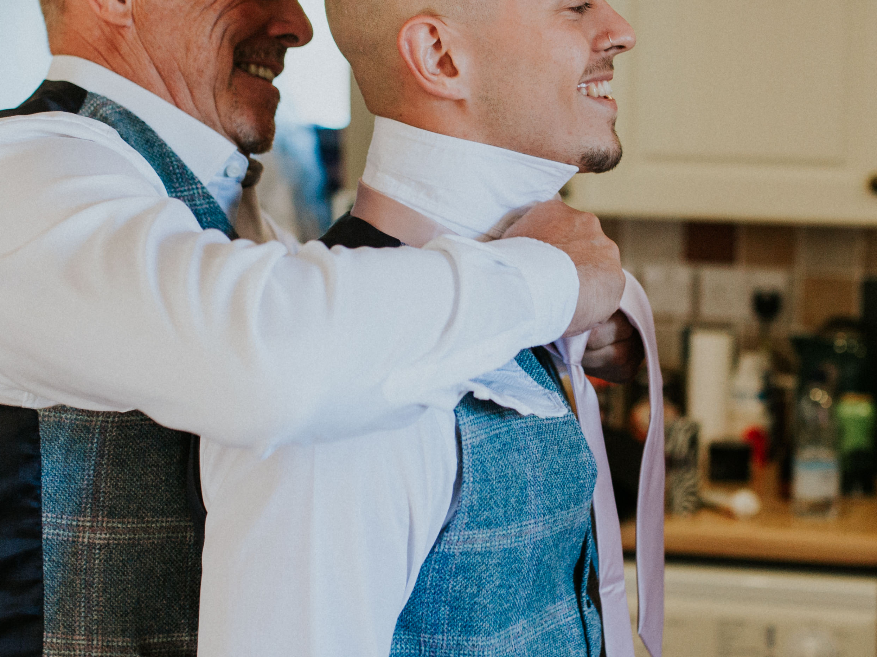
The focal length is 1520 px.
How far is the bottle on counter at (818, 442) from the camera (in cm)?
250.8
